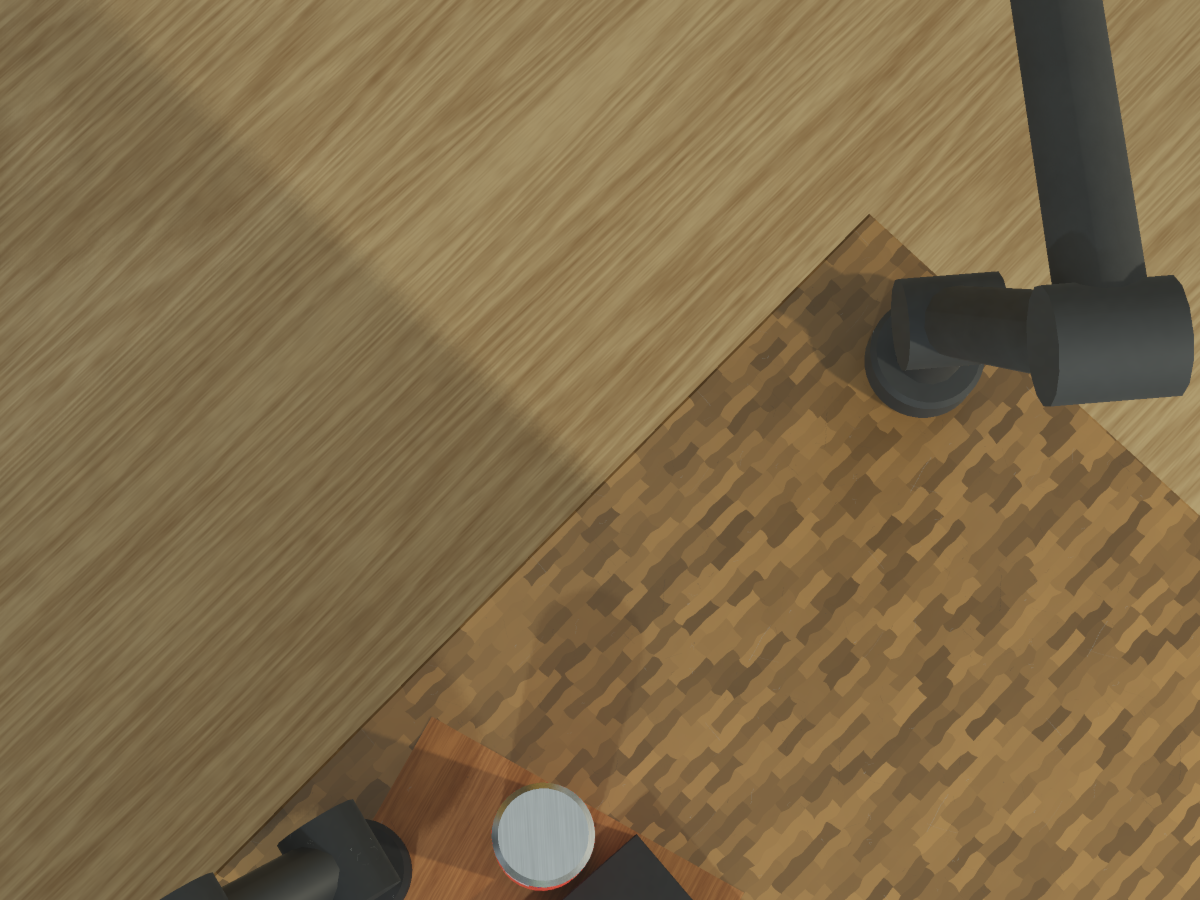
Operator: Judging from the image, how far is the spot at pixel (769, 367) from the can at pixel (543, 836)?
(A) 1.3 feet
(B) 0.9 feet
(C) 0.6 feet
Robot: A
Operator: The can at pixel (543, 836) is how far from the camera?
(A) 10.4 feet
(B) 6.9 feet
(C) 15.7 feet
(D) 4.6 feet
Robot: D
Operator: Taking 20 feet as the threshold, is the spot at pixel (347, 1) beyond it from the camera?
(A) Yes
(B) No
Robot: B
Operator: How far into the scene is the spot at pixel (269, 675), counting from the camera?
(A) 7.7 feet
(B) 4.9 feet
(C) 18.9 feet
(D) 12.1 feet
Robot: A
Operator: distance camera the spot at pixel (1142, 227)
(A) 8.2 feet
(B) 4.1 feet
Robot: A
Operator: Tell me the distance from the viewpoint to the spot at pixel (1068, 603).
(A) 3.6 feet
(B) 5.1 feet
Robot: B
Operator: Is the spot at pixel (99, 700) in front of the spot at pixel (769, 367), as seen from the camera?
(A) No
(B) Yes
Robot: A
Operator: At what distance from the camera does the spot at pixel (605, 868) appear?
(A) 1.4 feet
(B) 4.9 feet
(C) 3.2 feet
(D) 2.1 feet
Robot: B
